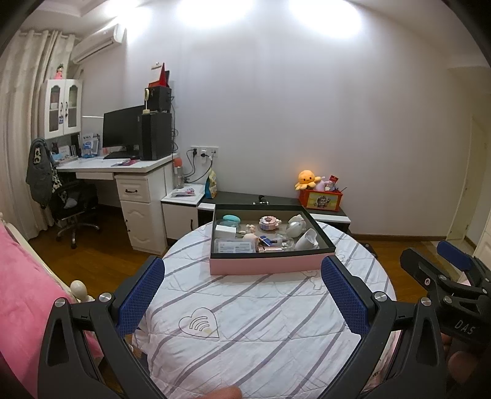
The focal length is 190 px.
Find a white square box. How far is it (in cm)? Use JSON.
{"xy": [226, 232], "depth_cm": 43.2}
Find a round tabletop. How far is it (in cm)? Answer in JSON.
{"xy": [264, 331], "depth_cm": 24.8}
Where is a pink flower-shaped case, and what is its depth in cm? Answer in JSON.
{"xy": [269, 223], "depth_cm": 52.8}
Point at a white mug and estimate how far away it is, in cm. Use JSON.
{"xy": [307, 240], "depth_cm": 40.5}
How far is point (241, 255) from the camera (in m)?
0.355
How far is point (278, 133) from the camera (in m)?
1.440
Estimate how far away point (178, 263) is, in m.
0.385
